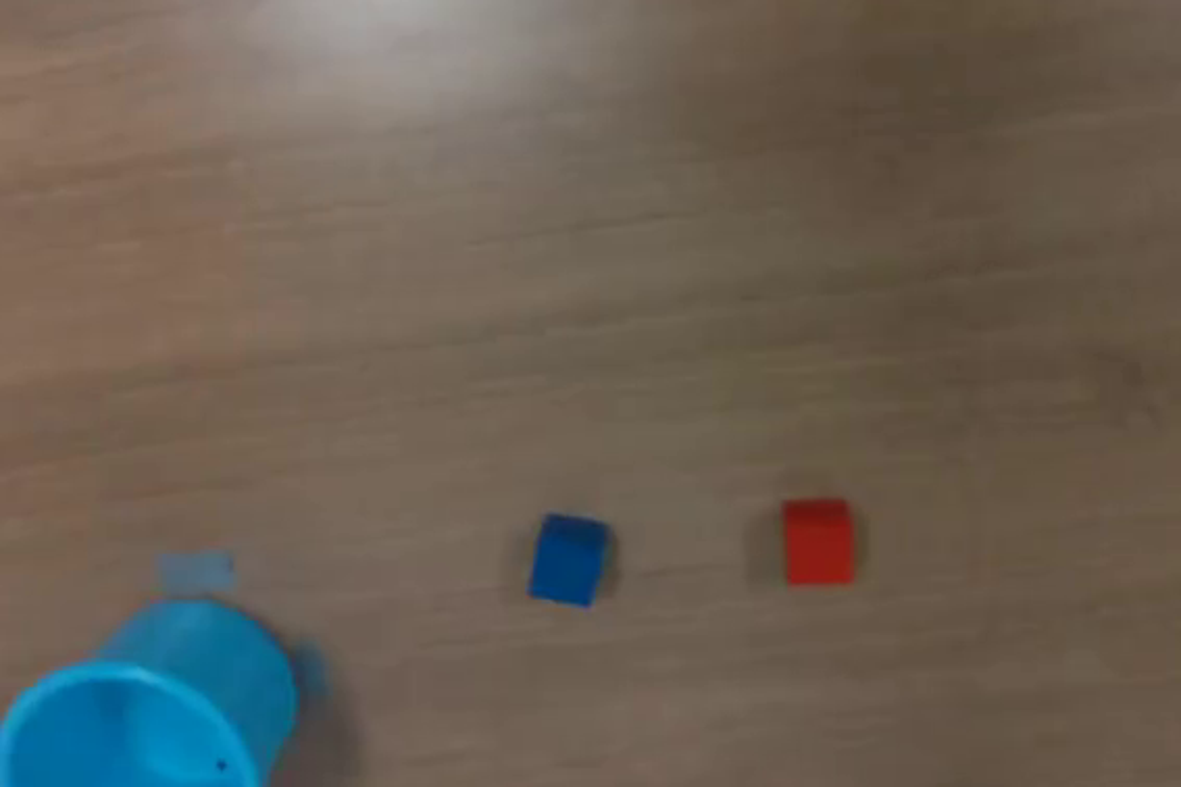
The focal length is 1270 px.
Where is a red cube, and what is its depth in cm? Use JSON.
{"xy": [817, 523], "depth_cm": 48.9}
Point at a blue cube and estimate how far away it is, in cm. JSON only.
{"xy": [571, 544], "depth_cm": 49.6}
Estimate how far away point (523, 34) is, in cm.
46.8
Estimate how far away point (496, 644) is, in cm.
53.4
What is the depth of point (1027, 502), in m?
0.509
